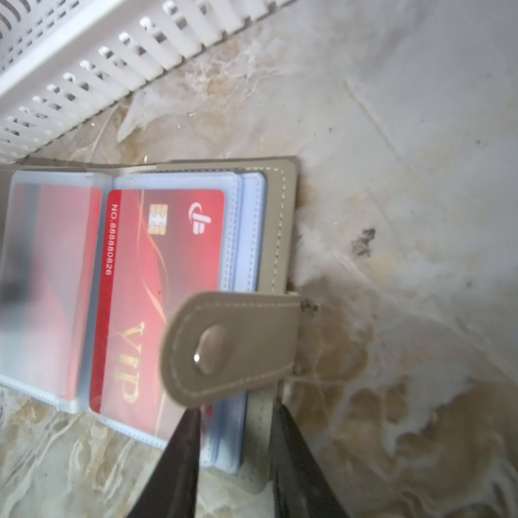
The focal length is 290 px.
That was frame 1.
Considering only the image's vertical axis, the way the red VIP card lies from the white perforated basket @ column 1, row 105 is down.
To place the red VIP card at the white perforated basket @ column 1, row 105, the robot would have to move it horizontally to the left in the image.
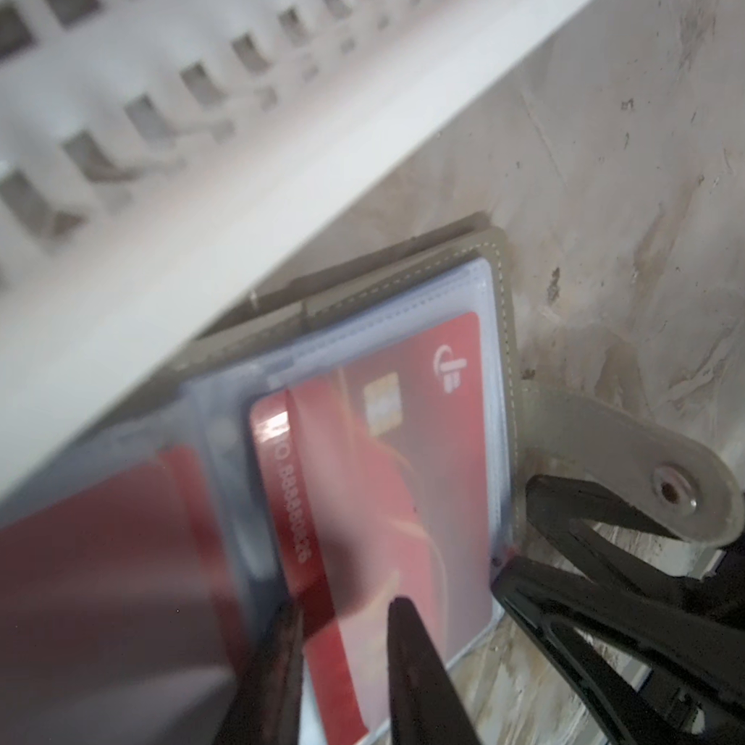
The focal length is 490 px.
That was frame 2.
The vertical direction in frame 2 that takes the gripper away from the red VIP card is down.
